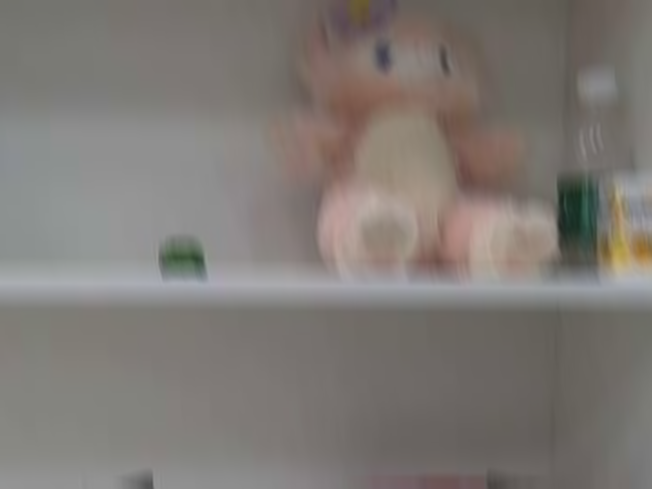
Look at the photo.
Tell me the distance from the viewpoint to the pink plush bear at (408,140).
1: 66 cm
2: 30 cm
1: 66 cm
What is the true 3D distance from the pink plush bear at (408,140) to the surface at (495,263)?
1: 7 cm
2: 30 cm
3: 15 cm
3: 15 cm
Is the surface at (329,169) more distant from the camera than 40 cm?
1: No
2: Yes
2: Yes
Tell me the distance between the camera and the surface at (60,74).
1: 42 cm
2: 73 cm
2: 73 cm
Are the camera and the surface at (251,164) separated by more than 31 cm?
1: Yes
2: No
1: Yes
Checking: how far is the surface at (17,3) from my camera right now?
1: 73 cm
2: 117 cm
1: 73 cm
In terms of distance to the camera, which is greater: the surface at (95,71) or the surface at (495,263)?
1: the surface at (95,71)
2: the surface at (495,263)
1: the surface at (95,71)
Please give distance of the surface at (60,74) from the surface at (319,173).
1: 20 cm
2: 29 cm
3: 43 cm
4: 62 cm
2: 29 cm
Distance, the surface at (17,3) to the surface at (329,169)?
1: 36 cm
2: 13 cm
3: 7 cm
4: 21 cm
1: 36 cm
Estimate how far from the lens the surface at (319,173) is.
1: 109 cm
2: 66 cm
2: 66 cm
